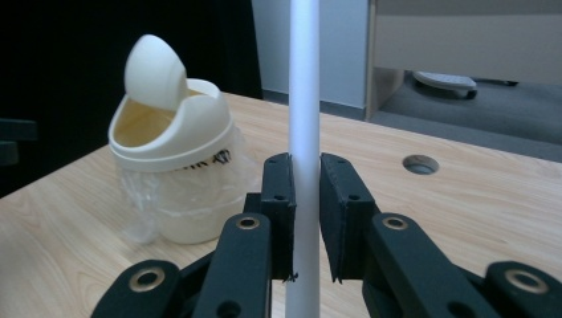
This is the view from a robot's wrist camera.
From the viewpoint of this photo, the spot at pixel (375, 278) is 7.0 centimetres away.
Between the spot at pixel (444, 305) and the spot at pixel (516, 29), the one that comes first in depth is the spot at pixel (444, 305).
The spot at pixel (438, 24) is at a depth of 125.5 centimetres.
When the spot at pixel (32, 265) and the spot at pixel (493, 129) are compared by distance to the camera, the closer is the spot at pixel (32, 265).
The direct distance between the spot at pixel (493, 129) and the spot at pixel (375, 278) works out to 176.1 centimetres.
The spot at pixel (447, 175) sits 39.6 centimetres from the camera.
